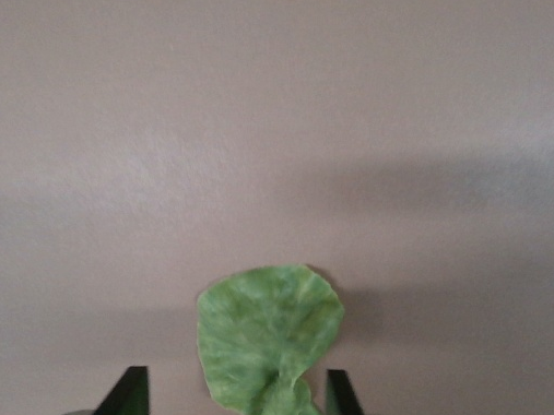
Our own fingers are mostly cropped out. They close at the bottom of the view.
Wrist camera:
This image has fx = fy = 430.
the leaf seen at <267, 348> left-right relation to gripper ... right
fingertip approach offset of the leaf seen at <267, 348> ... 9.8 cm
